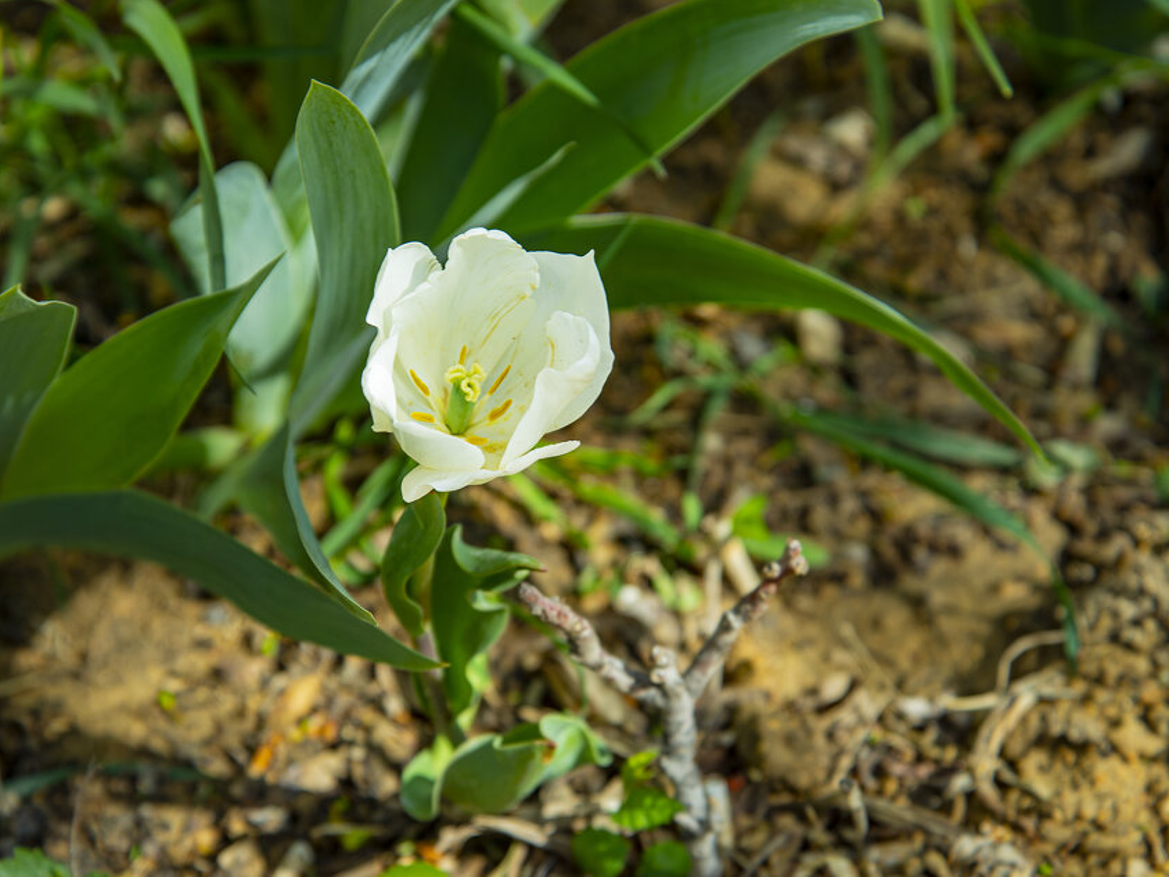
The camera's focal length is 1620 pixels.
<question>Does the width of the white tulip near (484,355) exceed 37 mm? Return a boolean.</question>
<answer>True</answer>
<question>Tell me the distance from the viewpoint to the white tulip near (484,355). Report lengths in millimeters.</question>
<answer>357 mm.</answer>
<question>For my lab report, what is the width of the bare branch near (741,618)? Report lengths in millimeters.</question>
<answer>5 mm.</answer>
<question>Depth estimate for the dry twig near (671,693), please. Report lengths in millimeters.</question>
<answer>380 mm.</answer>
